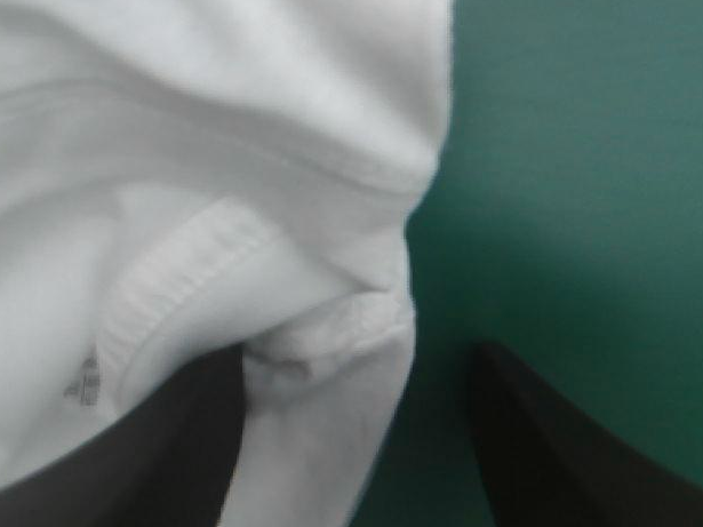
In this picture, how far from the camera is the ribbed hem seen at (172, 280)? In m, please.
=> That's 0.106 m.
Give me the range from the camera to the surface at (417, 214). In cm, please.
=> Somewhere near 11.7 cm.
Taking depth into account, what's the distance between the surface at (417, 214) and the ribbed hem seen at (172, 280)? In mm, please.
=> Approximately 50 mm.
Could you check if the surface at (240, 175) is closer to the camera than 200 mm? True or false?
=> True.
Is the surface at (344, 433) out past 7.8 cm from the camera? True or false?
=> True.
